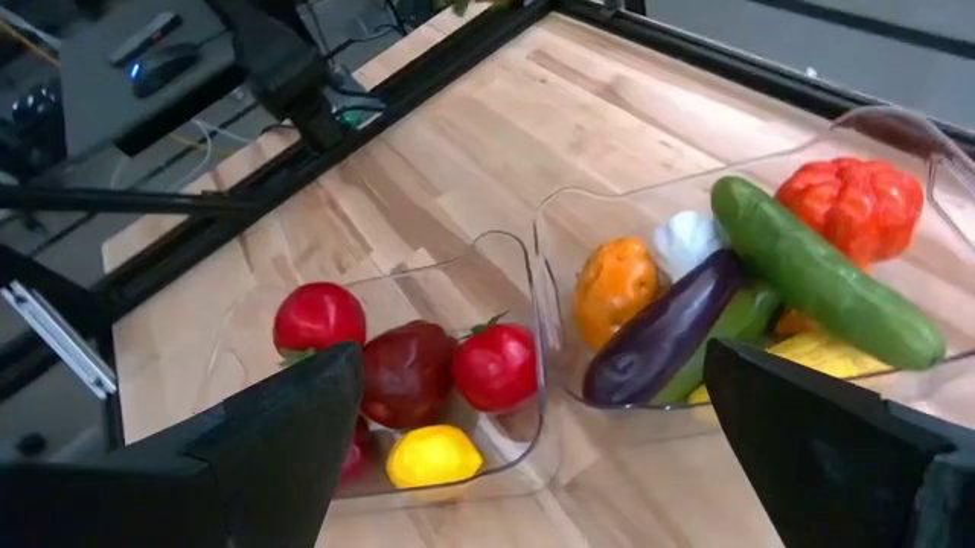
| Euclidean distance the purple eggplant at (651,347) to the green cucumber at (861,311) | 11 cm |
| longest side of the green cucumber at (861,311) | 16 cm |
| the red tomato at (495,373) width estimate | 6 cm |
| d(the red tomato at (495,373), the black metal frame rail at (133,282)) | 54 cm |
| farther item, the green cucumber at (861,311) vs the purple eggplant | the purple eggplant |
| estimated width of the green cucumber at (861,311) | 4 cm |
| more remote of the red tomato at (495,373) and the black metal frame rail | the black metal frame rail |
